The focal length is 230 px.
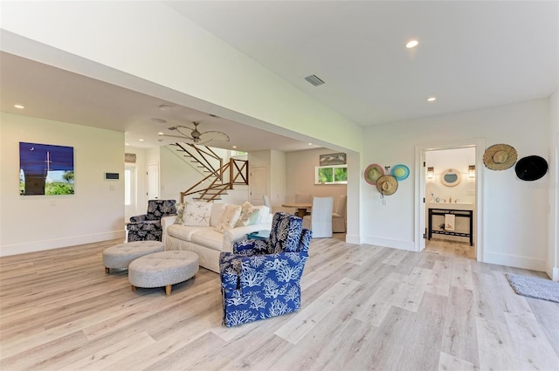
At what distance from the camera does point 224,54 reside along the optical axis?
224 cm

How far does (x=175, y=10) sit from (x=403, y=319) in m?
3.39

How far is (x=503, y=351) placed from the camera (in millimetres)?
1819

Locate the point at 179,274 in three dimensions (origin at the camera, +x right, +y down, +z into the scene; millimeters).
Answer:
(-1186, 1057, 2758)

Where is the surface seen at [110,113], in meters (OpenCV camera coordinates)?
(-2.99, -1.28, 4.12)

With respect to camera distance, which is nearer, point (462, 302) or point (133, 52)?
point (133, 52)

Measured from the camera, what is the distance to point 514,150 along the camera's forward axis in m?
3.74

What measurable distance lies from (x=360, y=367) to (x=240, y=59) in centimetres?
288

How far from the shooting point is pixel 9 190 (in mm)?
4277

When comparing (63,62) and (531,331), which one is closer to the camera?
(63,62)

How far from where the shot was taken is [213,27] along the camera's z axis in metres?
2.03

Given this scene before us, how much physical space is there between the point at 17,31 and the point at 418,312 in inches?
145

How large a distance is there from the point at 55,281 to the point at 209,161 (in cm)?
638

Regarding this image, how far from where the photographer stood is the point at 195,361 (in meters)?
1.70

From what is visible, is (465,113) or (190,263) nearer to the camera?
(190,263)

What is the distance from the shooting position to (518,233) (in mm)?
3746

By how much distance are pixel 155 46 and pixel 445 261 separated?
16.3 ft

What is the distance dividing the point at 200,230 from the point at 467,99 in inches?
188

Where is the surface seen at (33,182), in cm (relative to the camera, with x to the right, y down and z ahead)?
(-477, -5, 451)

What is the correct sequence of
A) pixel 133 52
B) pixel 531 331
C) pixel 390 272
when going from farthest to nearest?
pixel 390 272, pixel 531 331, pixel 133 52

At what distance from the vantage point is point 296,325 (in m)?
2.16

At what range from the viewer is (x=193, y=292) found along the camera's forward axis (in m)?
2.80

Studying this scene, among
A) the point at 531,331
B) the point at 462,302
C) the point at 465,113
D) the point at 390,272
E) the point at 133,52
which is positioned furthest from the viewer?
the point at 465,113
